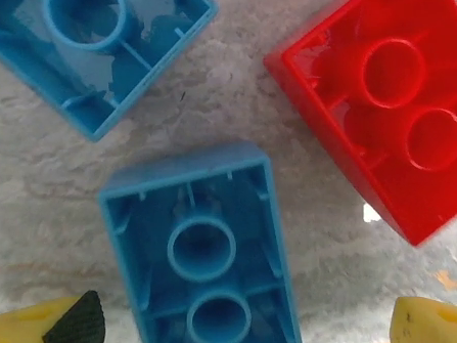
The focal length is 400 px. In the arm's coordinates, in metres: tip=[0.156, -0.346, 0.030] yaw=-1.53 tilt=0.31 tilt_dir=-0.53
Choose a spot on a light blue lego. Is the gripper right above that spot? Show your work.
Light blue lego: pixel (192, 219)
Spot straight below the gripper: (242, 317)
Offset right in the picture ~ -0.012 m
Offset up in the picture ~ 0.028 m
Picture right, in the arm's axes = (cos(yaw), sin(yaw)) = (cos(-1.53), sin(-1.53)) = (0.041, -0.999)
Picture up, in the arm's axes = (-sin(yaw), cos(yaw)) = (0.999, 0.041)
Move = offset right * picture right + offset up * picture up = -0.012 * (0.041, -0.999) + 0.028 * (0.999, 0.041) = (0.027, 0.013) m
Goal = tip + move = (0.156, -0.346) + (0.027, 0.013) = (0.183, -0.333) m
Distance to move = sqrt(0.027**2 + 0.013**2) = 0.030 m
Lined up (within 0.02 m)? 0.030 >= 0.02, so no
